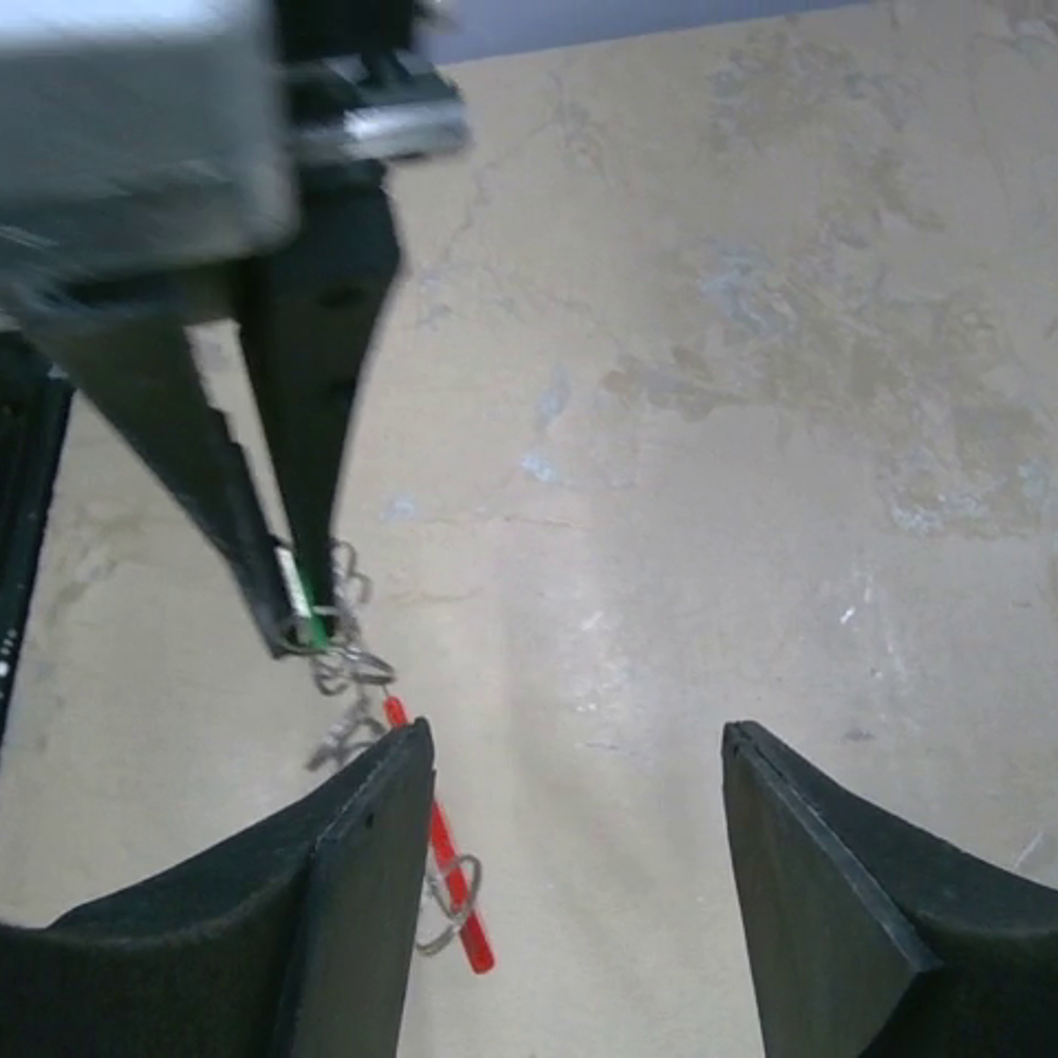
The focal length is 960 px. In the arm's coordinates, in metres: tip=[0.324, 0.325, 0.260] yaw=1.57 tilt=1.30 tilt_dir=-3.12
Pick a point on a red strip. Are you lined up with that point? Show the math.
Red strip: at (479, 948)
Going straight down, the gripper lands at: (629, 992)
Gap right in the picture: about -0.057 m
Gap up in the picture: about 0.016 m
Picture right, in the arm's axes = (cos(yaw), sin(yaw)) = (cos(1.57), sin(1.57)) = (0.001, 1.000)
Picture up, in the arm's axes = (-sin(yaw), cos(yaw)) = (-1.000, 0.001)
Move = gap right * picture right + gap up * picture up = -0.057 * (0.001, 1.000) + 0.016 * (-1.000, 0.001) = (-0.016, -0.057) m
Goal = tip + move = (0.324, 0.325) + (-0.016, -0.057) = (0.308, 0.268) m
Distance to move = sqrt((-0.016)^2 + (-0.057)^2) = 0.059 m
Lined up (within 0.02 m)? 0.059 >= 0.02, so no
